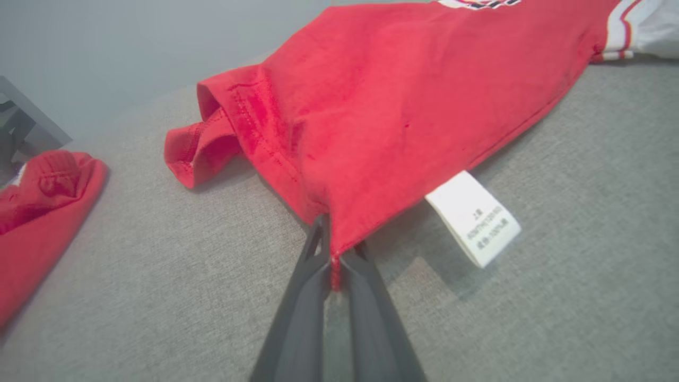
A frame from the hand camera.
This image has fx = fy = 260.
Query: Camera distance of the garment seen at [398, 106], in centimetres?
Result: The depth is 12.3 centimetres.
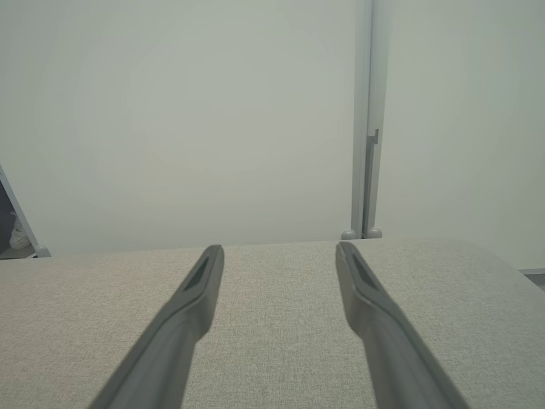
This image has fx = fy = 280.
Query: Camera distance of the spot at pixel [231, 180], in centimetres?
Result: The depth is 72.4 centimetres.
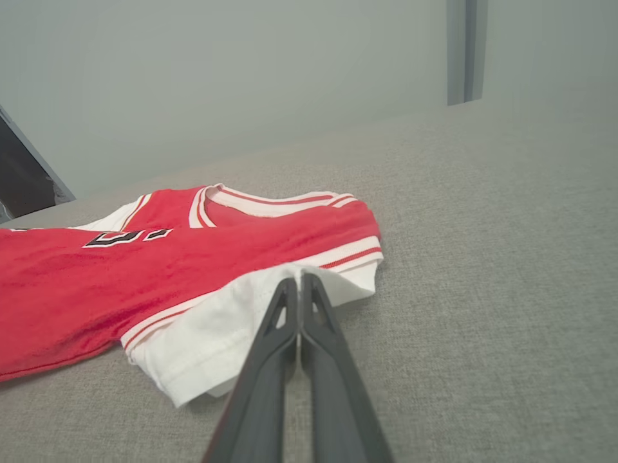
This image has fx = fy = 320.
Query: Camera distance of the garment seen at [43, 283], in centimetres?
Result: The depth is 20.7 centimetres.
